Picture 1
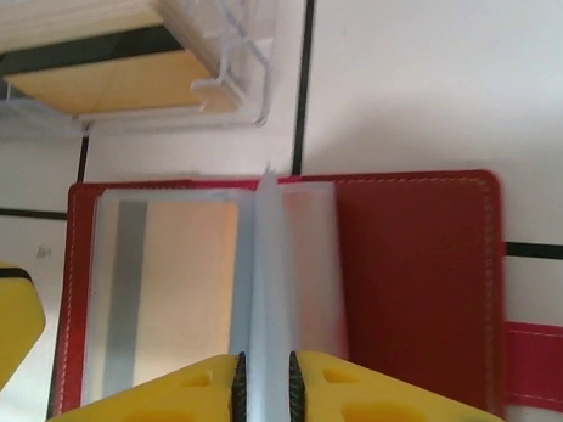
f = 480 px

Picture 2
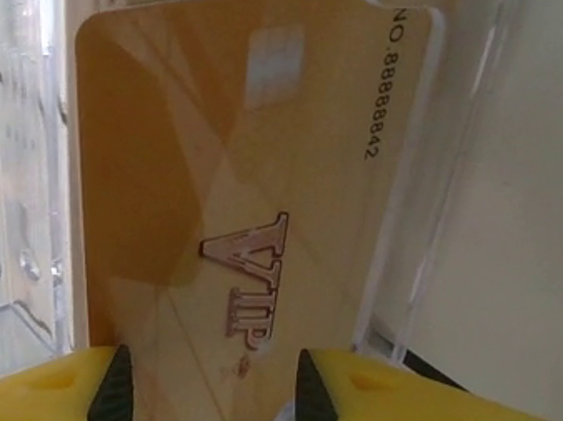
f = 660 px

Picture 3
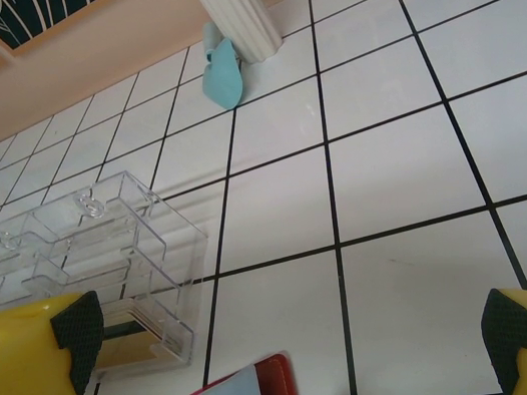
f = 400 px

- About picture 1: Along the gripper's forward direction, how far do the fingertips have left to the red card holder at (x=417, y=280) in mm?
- ~47 mm
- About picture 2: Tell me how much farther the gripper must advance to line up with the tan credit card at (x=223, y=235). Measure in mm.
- ~9 mm
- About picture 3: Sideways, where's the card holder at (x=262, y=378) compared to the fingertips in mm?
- 14 mm left
